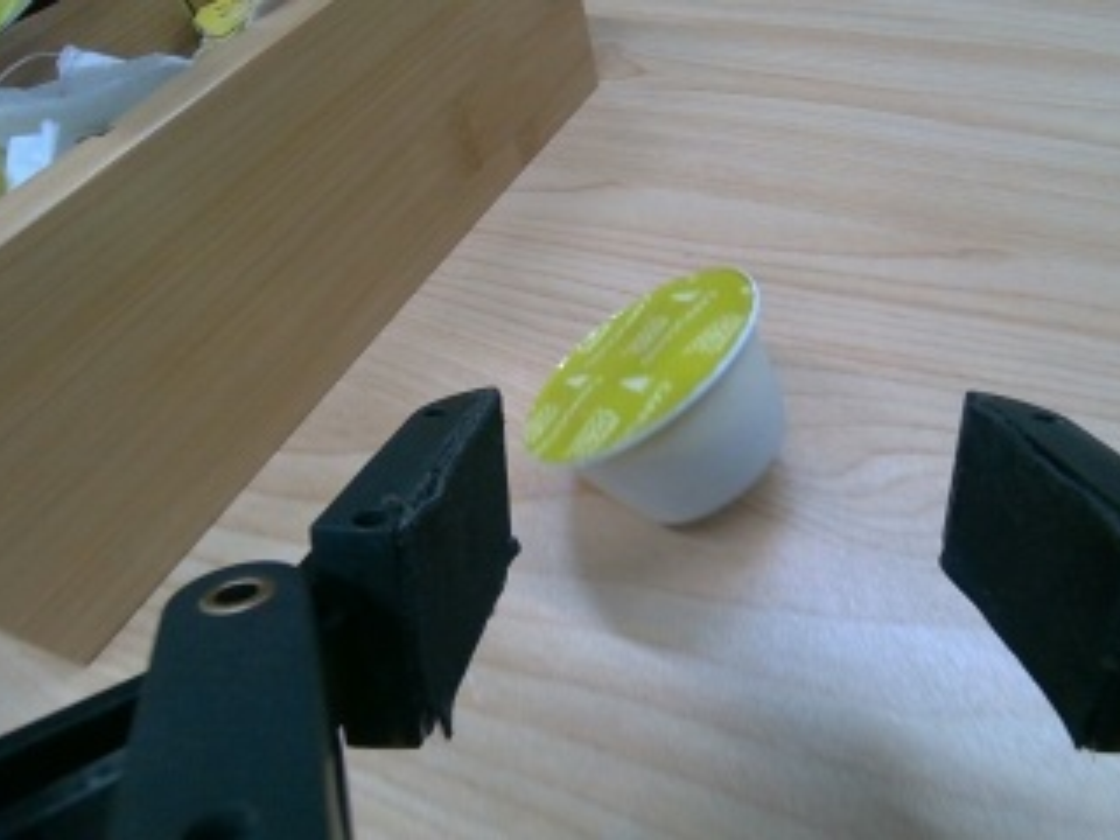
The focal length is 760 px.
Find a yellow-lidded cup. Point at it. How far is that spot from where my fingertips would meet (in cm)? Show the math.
Where the fingertips would meet: pixel (727, 463), depth ≈ 11.2 cm
Yellow-lidded cup: pixel (656, 414), depth ≈ 12.7 cm
Ahead = object depth − fingertip depth = 12.7 − 11.2 = 1.5 cm
Right of the fingertips ≈ -1.1 cm
Down from the fingertips ≈ -0.7 cm
Total distance = √(ahead² + right² + down²) = √(1.5² + (-1.1)² + (-0.7)²) = 2.0 cm
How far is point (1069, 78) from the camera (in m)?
0.239
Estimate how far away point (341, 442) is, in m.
0.186
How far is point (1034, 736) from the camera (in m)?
0.128
